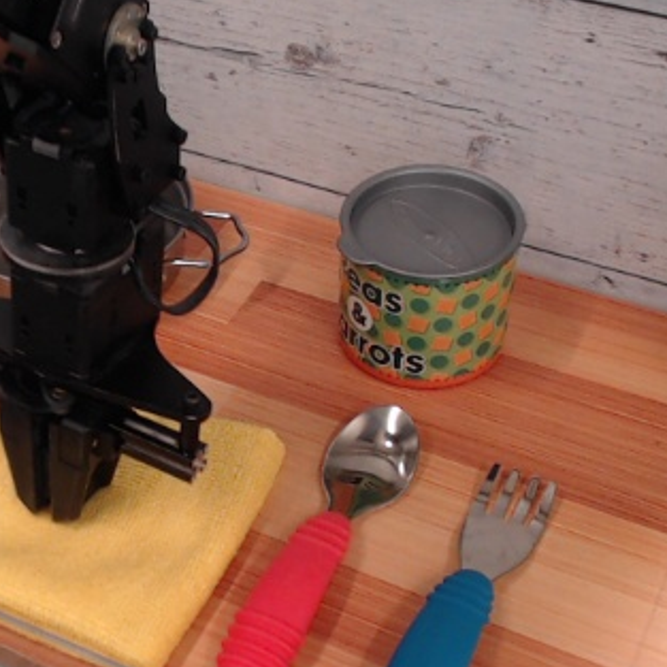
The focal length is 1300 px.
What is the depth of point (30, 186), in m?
0.364
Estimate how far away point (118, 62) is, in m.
0.328
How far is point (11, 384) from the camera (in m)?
0.421
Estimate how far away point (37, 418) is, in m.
0.430
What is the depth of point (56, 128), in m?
0.362
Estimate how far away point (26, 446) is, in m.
0.431
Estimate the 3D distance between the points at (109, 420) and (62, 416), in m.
0.020
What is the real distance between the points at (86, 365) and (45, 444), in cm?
5.4
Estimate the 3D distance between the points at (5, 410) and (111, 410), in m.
0.037
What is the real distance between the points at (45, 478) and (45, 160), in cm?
13.5
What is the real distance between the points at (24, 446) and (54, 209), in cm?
9.6
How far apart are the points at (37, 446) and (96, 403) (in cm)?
3.6
